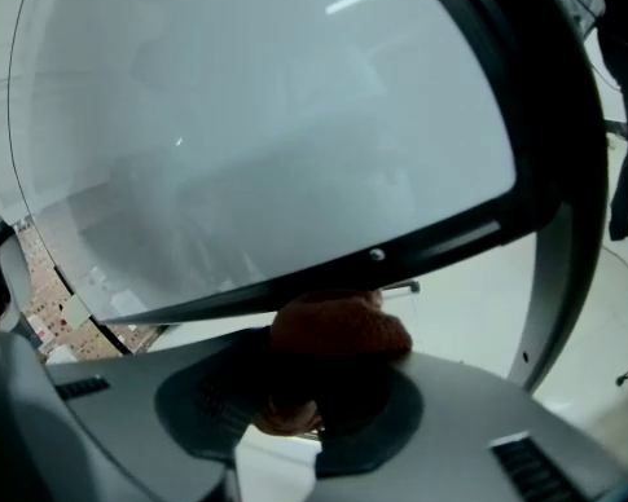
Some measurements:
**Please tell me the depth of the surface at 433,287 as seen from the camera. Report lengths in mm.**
997

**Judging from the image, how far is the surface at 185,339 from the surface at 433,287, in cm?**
224.9

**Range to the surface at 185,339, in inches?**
68.6

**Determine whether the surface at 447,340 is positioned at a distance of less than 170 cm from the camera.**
yes

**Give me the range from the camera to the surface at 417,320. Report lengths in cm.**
89.8

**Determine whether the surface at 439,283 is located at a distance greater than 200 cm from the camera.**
no

